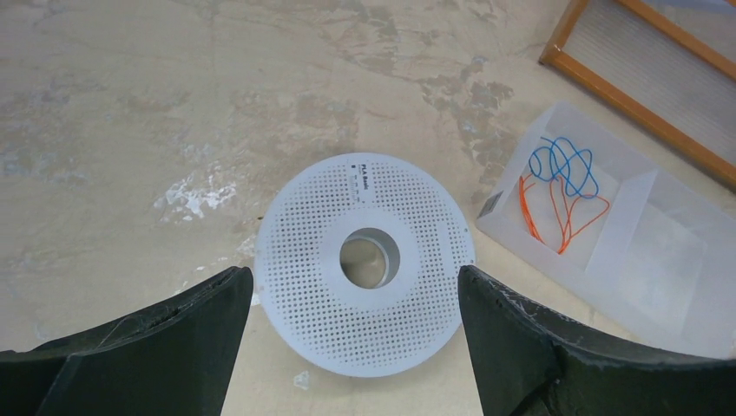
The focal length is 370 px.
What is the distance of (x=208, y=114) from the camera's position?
0.402 metres

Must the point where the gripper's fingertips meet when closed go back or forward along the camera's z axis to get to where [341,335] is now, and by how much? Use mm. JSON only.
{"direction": "forward", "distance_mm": 162}

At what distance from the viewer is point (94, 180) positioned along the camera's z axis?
36.5cm

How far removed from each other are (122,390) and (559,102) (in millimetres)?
472

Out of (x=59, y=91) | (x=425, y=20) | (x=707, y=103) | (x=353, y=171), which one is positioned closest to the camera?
(x=353, y=171)

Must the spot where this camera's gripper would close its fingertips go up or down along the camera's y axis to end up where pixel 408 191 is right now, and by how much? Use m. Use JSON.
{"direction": "up", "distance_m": 0.043}

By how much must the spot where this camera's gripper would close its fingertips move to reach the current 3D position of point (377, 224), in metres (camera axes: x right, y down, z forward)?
(0.012, -0.013, 0.191)

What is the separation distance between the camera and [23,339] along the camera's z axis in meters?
0.323

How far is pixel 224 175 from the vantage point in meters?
0.390

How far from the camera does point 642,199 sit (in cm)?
42.1

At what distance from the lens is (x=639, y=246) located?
46.3cm

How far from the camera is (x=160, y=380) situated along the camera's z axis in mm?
84

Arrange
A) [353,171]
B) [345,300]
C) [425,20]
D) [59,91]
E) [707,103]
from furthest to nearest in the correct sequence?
[707,103]
[425,20]
[59,91]
[353,171]
[345,300]

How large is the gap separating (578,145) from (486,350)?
0.438 meters

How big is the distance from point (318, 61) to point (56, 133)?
0.282 m

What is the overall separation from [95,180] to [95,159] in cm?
2.2

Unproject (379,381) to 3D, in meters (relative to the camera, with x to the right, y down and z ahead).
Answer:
(0.006, 0.169, 0.370)

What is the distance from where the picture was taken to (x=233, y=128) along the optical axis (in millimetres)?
404

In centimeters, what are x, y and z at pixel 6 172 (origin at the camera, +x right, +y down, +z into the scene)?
(-35.0, -3.7, 35.2)

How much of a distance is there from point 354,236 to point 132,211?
22.1 centimetres

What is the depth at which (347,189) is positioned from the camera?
1.120 ft

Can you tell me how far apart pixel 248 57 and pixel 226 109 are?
2.79 inches

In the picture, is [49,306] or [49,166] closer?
[49,306]

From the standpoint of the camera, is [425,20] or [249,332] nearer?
[249,332]

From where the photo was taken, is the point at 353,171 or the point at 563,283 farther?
the point at 563,283

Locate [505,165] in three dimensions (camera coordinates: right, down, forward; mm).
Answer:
(162, -56, 457)

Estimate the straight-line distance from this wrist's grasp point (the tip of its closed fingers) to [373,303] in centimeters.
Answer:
18.2
